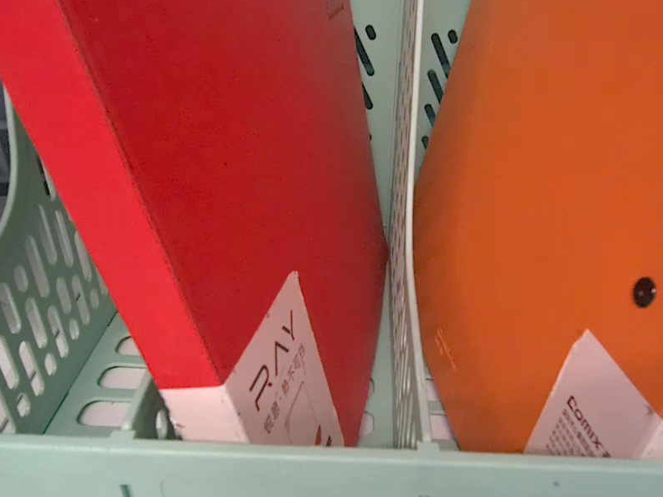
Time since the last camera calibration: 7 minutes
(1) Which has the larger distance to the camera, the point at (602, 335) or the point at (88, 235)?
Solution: Measured from the camera, the farther of the point at (602, 335) and the point at (88, 235) is the point at (602, 335).
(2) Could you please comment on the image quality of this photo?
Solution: The image is somewhat soft and grainy, but the main items are easy to make out.
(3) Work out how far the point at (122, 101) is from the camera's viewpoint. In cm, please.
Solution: From where the picture was taken, the point at (122, 101) is about 12.4 cm away.
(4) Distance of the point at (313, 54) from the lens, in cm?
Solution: From the viewpoint of this photo, the point at (313, 54) is 25.7 cm away.
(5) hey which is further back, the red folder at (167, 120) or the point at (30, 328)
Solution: Checking the red folder at (167, 120) against the point at (30, 328), the farther from the camera turns out to be the point at (30, 328).
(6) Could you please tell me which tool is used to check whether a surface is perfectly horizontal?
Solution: A spirit level
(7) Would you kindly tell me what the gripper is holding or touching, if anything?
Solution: No gripper is visible in the photo, so nothing can be seen being held or touched.
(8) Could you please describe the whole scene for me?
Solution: A red box-like item and an orange item stand upright in a pale green plastic holder with slotted walls. A thin perforated divider separates them, and each has a whitish label area near its lower edge. The red item's label reads RAY.
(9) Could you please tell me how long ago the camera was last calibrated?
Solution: 7 minutes ago
